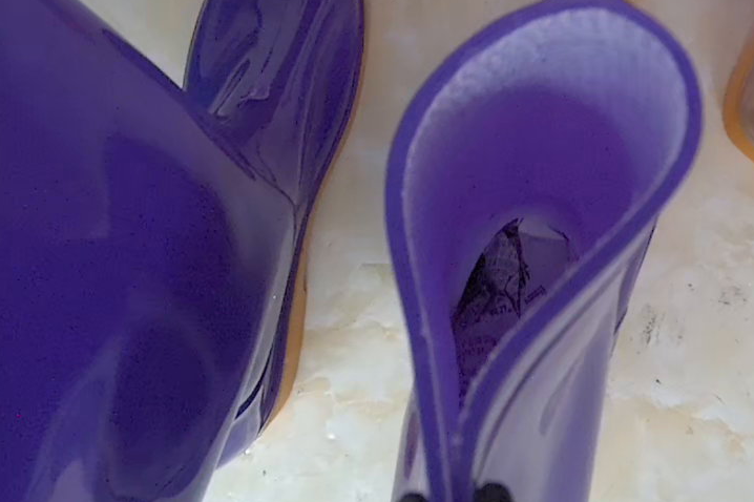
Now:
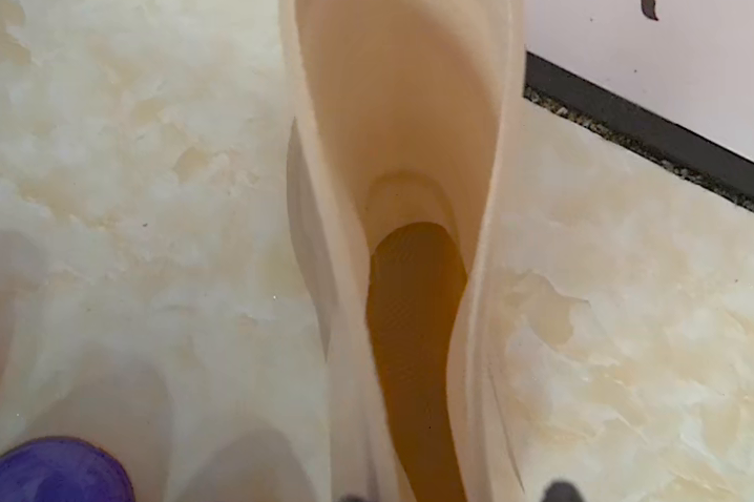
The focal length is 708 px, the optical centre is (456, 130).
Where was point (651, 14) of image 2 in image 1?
out of view
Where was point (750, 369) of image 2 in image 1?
out of view
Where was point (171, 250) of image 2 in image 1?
out of view
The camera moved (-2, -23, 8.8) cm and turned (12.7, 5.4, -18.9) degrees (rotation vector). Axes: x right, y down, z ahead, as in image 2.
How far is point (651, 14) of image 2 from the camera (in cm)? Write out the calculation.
Same point in image 1: out of view, so can't triangulate
Depth by eye: about 39.3 cm
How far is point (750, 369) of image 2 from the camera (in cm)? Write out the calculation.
Same point in image 1: out of view, so can't triangulate
Depth by eye: about 37.1 cm
